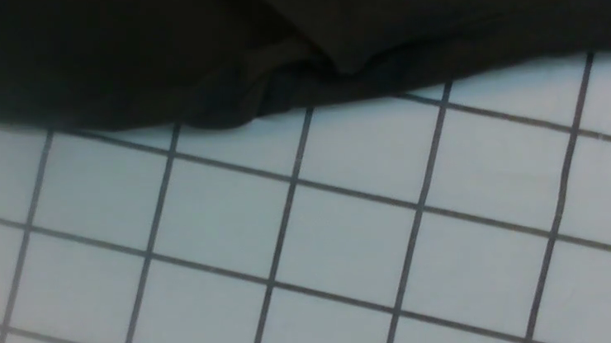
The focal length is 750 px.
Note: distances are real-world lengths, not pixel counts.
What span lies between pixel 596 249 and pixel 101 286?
0.620 ft

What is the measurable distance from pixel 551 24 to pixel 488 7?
0.03 metres

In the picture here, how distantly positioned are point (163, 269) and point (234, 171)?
4.7 cm

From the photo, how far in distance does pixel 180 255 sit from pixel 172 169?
1.34 inches

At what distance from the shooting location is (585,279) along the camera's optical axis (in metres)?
0.29

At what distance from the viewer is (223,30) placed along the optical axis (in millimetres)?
292

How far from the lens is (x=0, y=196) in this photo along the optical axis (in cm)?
28.9

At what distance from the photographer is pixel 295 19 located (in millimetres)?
279

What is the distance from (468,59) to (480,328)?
0.10m

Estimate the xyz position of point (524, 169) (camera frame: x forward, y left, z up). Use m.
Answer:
(0.295, -0.083, 0.000)

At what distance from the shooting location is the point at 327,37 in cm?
27.9

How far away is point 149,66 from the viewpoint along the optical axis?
0.29 metres

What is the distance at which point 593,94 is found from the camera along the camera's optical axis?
299 mm

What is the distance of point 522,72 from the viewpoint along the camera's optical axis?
0.30m

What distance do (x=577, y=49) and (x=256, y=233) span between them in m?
0.14

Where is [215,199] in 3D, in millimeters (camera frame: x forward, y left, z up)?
(291, 35, -11)

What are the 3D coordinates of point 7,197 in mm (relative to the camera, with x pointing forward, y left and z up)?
(289, 118, -10)

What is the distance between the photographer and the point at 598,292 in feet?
0.95
